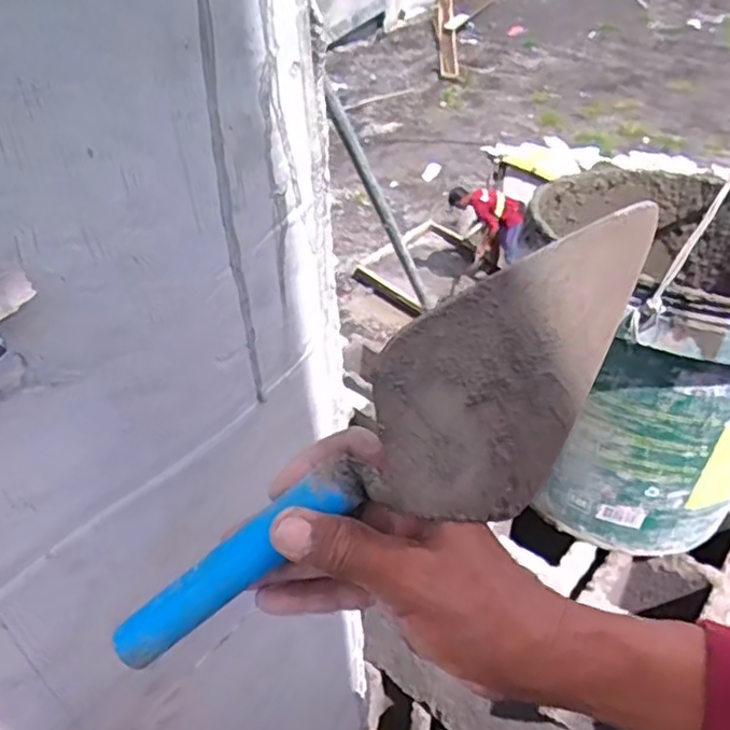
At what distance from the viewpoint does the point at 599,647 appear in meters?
0.29

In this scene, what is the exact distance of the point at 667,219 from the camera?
2.775 feet

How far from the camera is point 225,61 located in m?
0.31

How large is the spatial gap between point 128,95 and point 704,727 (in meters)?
0.34

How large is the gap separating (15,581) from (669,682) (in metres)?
0.30

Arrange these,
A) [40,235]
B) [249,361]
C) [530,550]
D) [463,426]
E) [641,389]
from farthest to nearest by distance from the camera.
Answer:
[530,550]
[641,389]
[249,361]
[463,426]
[40,235]

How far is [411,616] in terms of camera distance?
0.977ft

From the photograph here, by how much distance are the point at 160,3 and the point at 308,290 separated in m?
0.20

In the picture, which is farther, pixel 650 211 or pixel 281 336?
pixel 281 336

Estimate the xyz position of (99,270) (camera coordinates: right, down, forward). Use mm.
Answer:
(-113, -40, 301)

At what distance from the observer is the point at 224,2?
299mm

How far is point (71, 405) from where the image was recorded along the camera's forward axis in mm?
322

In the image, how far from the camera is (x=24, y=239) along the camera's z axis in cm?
27.0

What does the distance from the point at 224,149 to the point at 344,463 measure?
0.517 feet

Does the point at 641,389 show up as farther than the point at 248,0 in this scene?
Yes

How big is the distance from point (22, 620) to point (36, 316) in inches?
6.71

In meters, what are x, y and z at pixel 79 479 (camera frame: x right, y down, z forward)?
(-0.141, 0.056, 0.347)

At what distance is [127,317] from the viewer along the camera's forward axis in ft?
1.05

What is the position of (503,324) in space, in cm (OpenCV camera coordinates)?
(6.0, -1.7, 30.4)

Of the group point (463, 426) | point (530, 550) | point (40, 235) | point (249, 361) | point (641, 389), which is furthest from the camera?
point (530, 550)

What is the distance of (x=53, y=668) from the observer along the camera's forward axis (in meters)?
0.39

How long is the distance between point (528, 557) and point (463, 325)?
1.781ft
